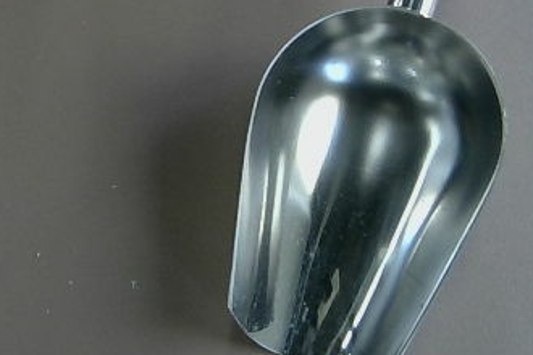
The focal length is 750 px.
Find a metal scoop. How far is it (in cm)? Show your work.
Pixel: (377, 129)
Edge pixels: (279, 54), (500, 103)
Apparent size = √((500 - 279)² + (103 - 54)²) = 226 px
Real size ≈ 8.6 cm
Depth = focal length · real size / apparent size = 750 · 8.6 / 226 = 28.5 cm
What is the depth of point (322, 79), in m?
0.30
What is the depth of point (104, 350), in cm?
31.5
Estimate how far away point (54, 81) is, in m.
0.34
